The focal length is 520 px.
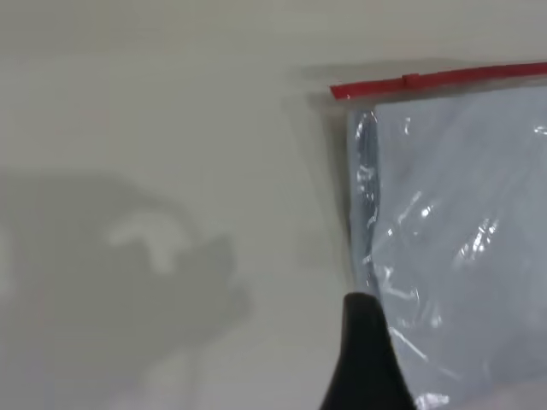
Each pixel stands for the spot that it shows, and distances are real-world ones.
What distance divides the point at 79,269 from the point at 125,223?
0.121 ft

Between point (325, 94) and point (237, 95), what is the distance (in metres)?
0.065

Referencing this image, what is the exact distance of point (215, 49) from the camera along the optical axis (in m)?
0.345

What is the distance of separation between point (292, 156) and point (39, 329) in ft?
0.619

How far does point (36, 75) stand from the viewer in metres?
0.306

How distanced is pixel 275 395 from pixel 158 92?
209mm

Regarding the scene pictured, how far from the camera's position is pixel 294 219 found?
0.358 meters

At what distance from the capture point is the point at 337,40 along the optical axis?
14.85 inches

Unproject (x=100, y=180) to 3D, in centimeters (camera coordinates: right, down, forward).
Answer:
(-10.7, -1.8, 31.5)

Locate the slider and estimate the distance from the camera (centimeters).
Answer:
[412, 81], 39.1 centimeters

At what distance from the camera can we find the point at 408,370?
14.67 inches

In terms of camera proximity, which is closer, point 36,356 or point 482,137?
point 36,356

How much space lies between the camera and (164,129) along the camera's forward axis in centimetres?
33.1

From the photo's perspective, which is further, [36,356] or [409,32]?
[409,32]

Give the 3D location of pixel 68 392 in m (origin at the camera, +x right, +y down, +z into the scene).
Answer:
(-0.119, 0.103, 0.300)

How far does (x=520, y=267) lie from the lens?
0.409 m

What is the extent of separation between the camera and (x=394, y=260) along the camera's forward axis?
14.81 inches
